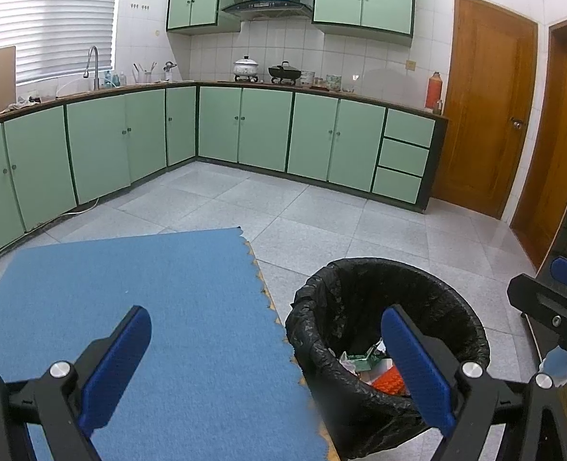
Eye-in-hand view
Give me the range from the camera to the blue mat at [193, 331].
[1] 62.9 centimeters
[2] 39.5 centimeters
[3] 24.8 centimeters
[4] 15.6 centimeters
[2] 39.5 centimeters
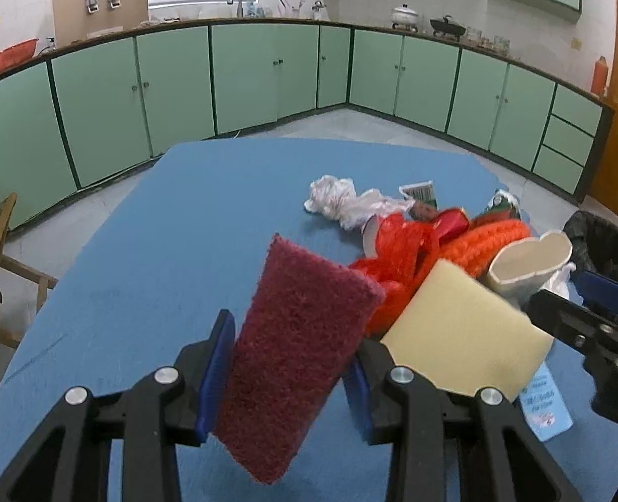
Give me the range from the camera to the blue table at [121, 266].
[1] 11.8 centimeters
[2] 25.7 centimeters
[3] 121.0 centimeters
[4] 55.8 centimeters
[2] 25.7 centimeters
